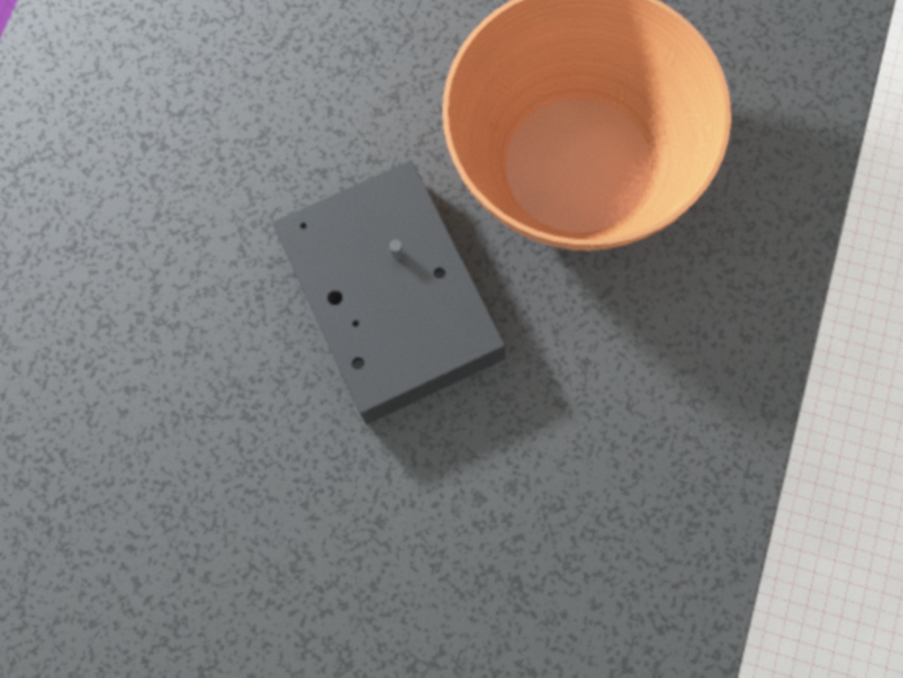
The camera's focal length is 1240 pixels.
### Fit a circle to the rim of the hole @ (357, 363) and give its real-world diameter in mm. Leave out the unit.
8

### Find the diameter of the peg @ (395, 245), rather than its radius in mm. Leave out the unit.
7

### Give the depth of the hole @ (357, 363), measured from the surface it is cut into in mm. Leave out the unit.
8

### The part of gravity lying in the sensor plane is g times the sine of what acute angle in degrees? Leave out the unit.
15

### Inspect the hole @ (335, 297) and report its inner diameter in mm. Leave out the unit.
10

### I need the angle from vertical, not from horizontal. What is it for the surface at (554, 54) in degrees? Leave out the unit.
27

